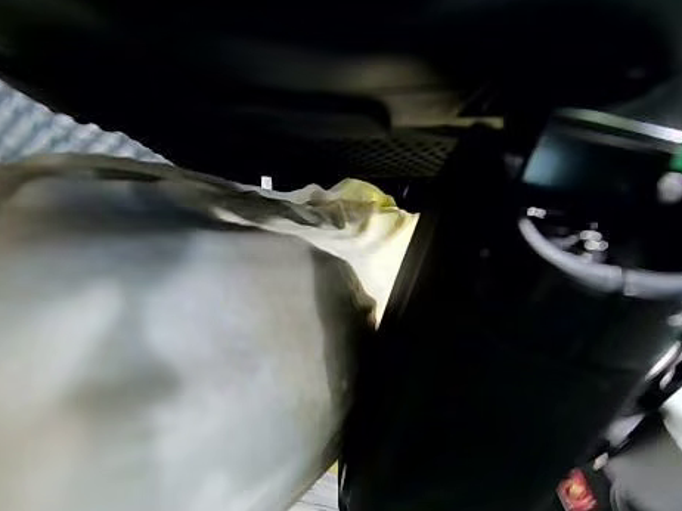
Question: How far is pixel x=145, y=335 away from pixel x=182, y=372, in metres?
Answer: 0.008 metres

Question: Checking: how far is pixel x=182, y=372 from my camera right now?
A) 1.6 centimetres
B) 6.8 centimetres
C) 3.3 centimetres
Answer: B

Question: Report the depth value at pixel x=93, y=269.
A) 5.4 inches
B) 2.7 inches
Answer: B

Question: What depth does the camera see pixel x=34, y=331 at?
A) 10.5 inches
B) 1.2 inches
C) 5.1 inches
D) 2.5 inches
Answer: D

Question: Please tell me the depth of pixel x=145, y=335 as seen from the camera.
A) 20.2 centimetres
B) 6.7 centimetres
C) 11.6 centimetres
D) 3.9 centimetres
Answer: B

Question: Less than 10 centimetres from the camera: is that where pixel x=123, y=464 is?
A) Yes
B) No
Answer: A

